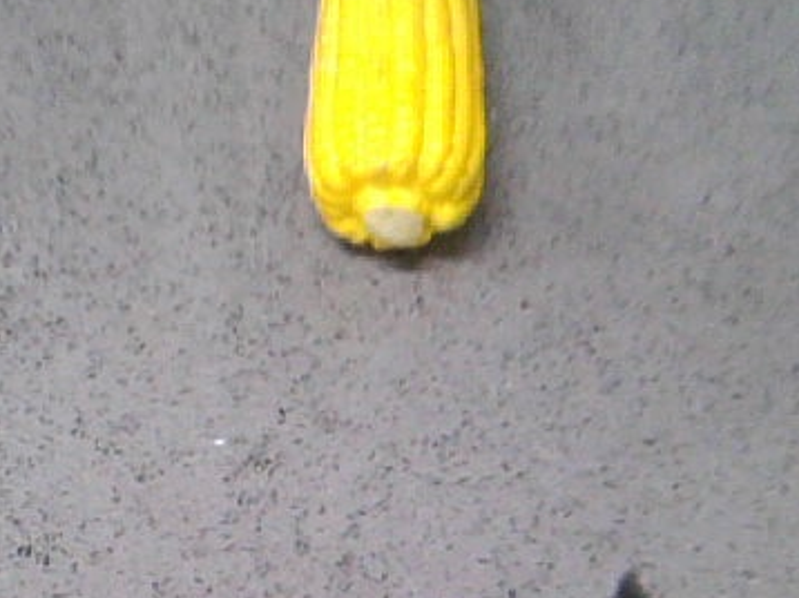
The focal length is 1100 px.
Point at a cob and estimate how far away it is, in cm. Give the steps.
Pixel: (396, 61)
Edge pixels: (309, 72), (485, 72)
Size in the image = 485 - 309 = 176 px
True size: about 5.1 cm
Distance from the camera = focal length * true size / size in the image = 1100 * 5.1 / 176 = 31.9 cm
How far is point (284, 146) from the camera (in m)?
0.35
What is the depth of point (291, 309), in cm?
31.8
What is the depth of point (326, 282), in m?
0.32
